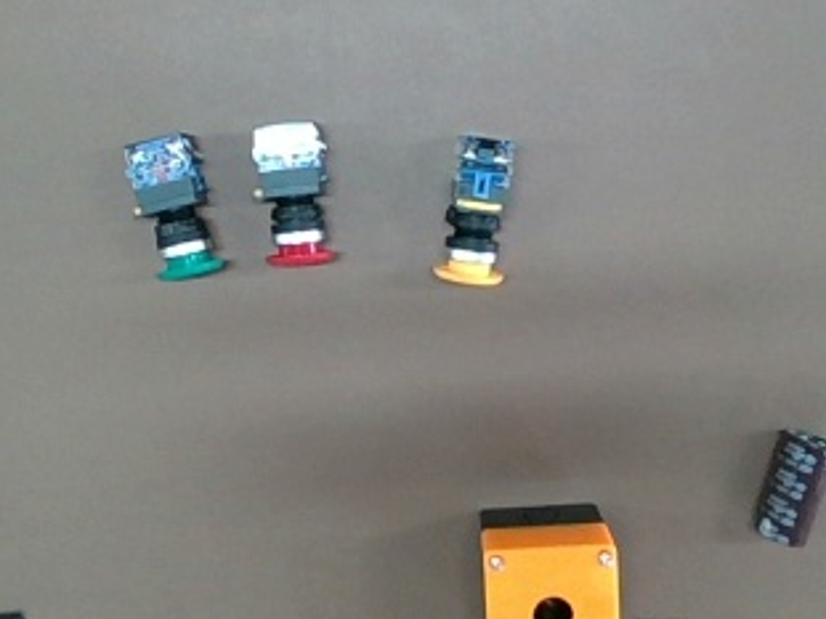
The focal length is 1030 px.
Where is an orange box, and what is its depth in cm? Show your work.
Pixel: (551, 559)
Edges: (486, 597), (616, 591)
Size in the image = sqrt((616 - 486)**2 + (597 - 591)**2) = 130 px
True size ~ 7.0 cm
Depth = focal length * true size / size in the image = 1030 * 7.0 / 130 = 55.5 cm
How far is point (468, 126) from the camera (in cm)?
58.2
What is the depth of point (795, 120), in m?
0.576
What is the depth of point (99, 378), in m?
0.610
